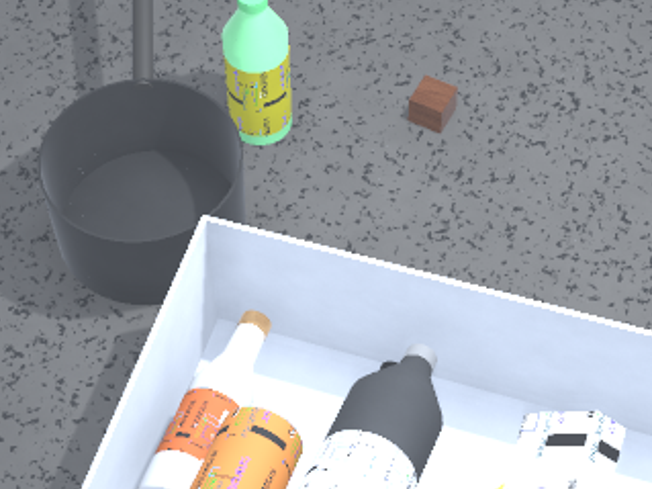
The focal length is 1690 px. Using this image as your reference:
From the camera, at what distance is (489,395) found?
1.61 metres

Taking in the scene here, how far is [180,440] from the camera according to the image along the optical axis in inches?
57.82

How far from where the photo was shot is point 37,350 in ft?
5.41

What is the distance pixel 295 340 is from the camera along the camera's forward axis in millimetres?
1650

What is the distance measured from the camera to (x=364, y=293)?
1543 mm

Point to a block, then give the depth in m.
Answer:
[432,103], 1.770 m

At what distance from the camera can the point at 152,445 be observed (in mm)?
1542

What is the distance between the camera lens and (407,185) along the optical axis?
1.76 m

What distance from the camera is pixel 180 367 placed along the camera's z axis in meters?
1.57
